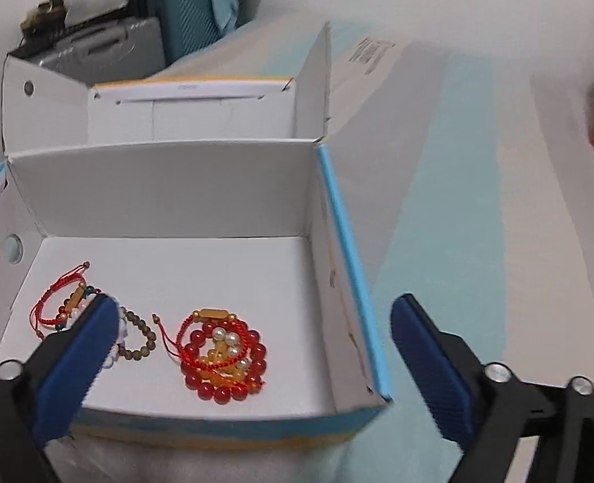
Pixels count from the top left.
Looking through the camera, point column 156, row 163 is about 0.30 m away.
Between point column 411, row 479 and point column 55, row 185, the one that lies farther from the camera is point column 55, row 185.
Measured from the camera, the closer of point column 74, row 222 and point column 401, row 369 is point column 401, row 369.
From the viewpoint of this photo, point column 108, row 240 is 0.36 m away.
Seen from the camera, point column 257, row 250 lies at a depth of 0.37 m.
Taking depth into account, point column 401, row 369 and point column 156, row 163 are 0.29 m apart.
